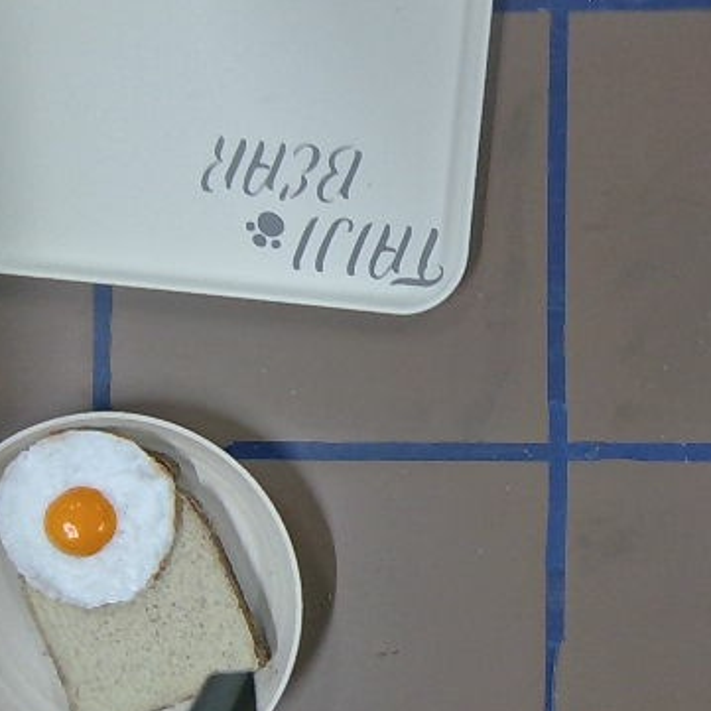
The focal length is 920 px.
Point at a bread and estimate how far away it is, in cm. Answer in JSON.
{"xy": [136, 656], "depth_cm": 47.3}
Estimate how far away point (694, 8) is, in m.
0.48
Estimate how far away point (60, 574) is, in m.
0.46
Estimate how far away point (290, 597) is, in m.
0.47
